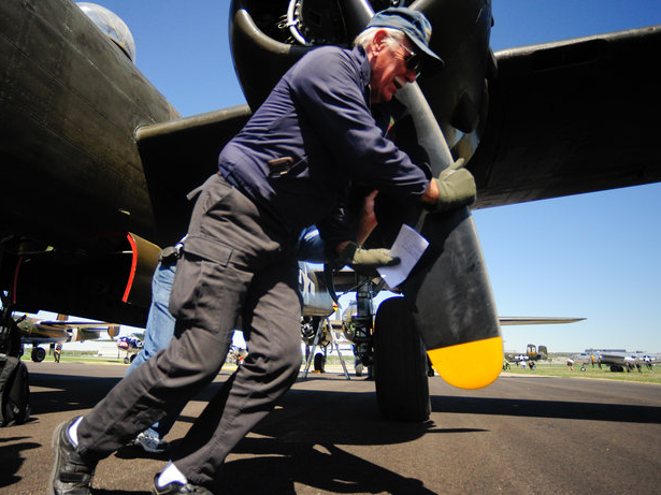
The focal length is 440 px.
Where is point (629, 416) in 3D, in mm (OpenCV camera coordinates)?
(3245, 1870, 5517)

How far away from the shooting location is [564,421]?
187 inches

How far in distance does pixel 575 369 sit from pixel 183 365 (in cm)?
5284

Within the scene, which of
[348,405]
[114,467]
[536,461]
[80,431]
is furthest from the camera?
[348,405]

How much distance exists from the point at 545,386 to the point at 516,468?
12.4 m

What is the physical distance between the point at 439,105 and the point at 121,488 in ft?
9.46

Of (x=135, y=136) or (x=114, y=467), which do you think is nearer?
(x=114, y=467)

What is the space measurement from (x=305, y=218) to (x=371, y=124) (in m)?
0.42

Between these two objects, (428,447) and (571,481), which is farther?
(428,447)

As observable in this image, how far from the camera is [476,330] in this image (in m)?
2.07

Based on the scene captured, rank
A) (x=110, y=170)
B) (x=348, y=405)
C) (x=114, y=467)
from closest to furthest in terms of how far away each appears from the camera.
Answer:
(x=114, y=467) < (x=110, y=170) < (x=348, y=405)

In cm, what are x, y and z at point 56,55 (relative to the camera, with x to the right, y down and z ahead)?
(-220, -155, 316)

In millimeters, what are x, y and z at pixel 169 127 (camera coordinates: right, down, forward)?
(-1641, -1221, 4175)

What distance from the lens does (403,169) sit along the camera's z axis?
1.73m

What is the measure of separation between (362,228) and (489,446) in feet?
5.88

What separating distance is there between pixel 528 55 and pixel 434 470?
134 inches

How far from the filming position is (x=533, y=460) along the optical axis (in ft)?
9.12

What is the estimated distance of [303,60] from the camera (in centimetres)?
170

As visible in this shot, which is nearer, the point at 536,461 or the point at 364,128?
the point at 364,128

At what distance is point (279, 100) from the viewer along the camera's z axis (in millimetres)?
1724

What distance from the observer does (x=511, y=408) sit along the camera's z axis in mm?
6003

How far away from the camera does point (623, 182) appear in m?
6.36

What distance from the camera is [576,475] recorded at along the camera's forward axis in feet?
8.07
